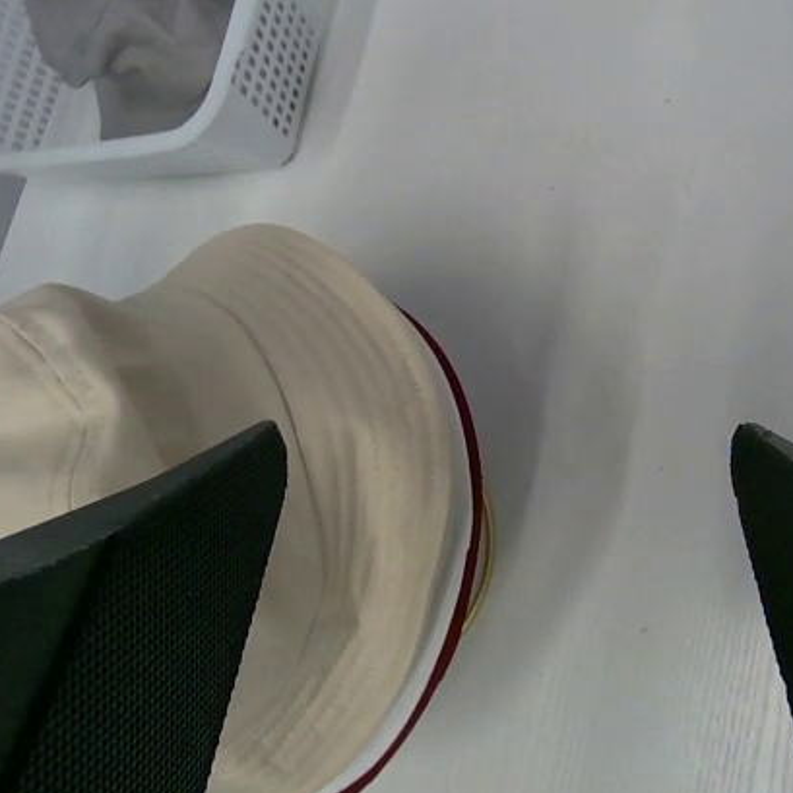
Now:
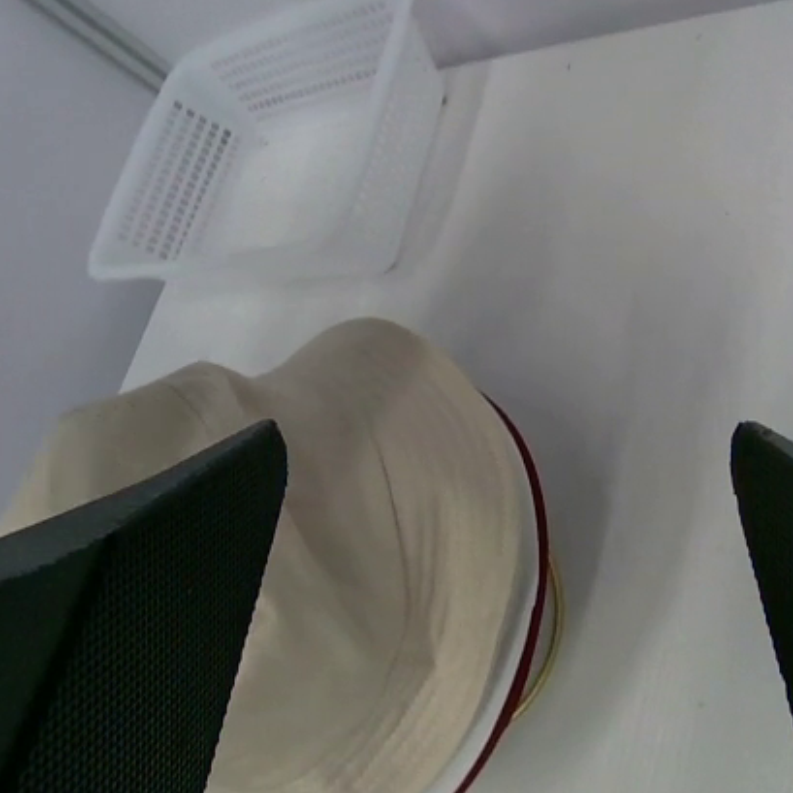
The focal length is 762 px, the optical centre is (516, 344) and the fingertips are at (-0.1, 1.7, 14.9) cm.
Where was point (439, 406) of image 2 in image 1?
[351, 331]
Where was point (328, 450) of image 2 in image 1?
[216, 385]
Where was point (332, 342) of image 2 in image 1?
[220, 255]
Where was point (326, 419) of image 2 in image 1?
[212, 349]
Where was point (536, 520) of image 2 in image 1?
[467, 456]
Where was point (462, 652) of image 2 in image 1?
[389, 608]
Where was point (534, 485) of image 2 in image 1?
[464, 416]
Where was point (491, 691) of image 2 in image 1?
[424, 645]
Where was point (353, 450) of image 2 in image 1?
[248, 388]
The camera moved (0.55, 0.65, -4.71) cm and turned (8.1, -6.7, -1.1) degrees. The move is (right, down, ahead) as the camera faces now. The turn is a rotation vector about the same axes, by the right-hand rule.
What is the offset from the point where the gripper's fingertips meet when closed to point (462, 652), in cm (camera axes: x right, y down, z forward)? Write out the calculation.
Same point in image 1: (389, 608)
Lens distortion: small
Corrected for the turn = (389, 608) rotated by (-8.1, 6.7, 1.1) degrees = (468, 729)
Parallax in y = 729 - 652 = 77 px
Pixels from centre = 729 - 344 = 385 px
Depth = (focal length * move down - pixels from centre * move ahead) / parallax = (762 * 0.65 - 385 * (-4.71)) / 77 = (495.3 - (-1813.35)) / 77 = 2308.65 / 77 = 30.0 cm
Right of the camera = (x - centre x) * depth / focal length = (462 - 516) * 30.0 / 762 = -2.1 cm
Down from the camera = (y - centre y) * depth / focal length = (652 - 344) * 30.0 / 762 = 12.1 cm
From the fingertips = (right, down, depth) - fingertips = (-2.1, 12.1, 30.0) - (-0.1, 1.7, 14.9) = (-2.0, 10.4, 15.1) cm
Would closing now pinch that exact spot? no
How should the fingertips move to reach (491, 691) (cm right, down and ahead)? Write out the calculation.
Same point in image 1: (424, 645)
Lens distortion: small
Corrected for the turn = (424, 645) rotated by (-8.1, 6.7, 1.1) degrees = (503, 774)
Parallax in y = 774 - 691 = 83 px
Pixels from centre = 774 - 344 = 430 px
Depth = (focal length * move down - pixels from centre * move ahead) / parallax = (762 * 0.65 - 430 * (-4.71)) / 83 = (495.3 - (-2025.3)) / 83 = 2520.6 / 83 = 30.4 cm
Right of the camera: about -1.0 cm
Down from the camera: about 14.0 cm
From the fingertips = (right, down, depth) - fingertips = (-1.0, 14.0, 30.4) - (-0.1, 1.7, 14.9) = (-0.9, 12.3, 15.5) cm
Would closing now pinch that exact spot? no
